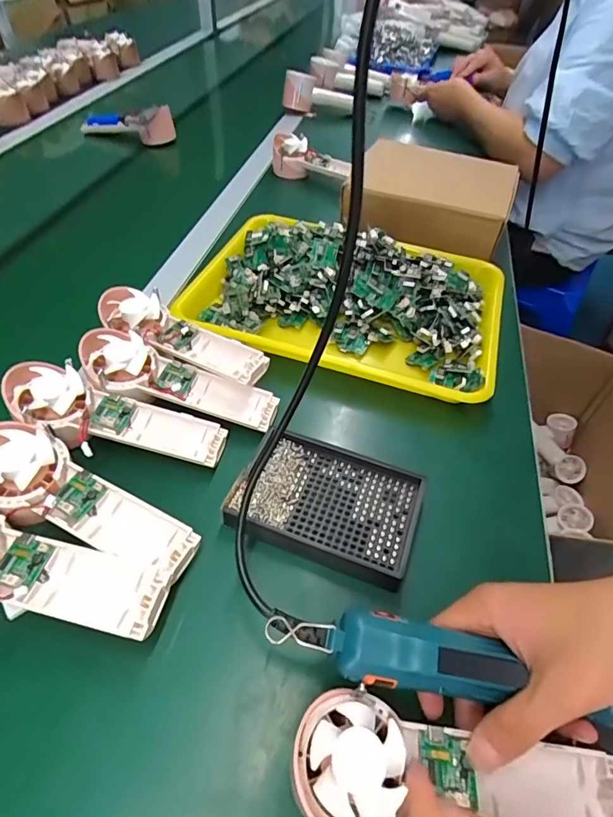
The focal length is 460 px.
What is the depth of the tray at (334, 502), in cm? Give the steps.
Edge pixels: (241, 473), (414, 538)
Physical span ~ 14.2 cm
Span in the image = sqrt((414 - 241)**2 + (538 - 473)**2) = 185 px
Depth = focal length * physical span / span in the image = 460 * 14.2 / 185 = 35.3 cm
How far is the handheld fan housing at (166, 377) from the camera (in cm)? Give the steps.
Edge pixels: (78, 350), (278, 403)
Physical span ~ 18.5 cm
Span in the image = sqrt((278 - 78)**2 + (403 - 350)**2) = 207 px
Depth = focal length * physical span / span in the image = 460 * 18.5 / 207 = 41.1 cm
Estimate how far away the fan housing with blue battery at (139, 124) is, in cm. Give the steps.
Edge pixels: (81, 132), (173, 119)
Physical span ~ 16.2 cm
Span in the image = sqrt((173 - 81)**2 + (132 - 119)**2) = 93 px
Depth = focal length * physical span / span in the image = 460 * 16.2 / 93 = 80.1 cm
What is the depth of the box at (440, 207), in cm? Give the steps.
Edge pixels: (363, 180), (510, 213)
Physical span ~ 21.3 cm
Span in the image = sqrt((510 - 363)**2 + (213 - 180)**2) = 151 px
Depth = focal length * physical span / span in the image = 460 * 21.3 / 151 = 64.9 cm
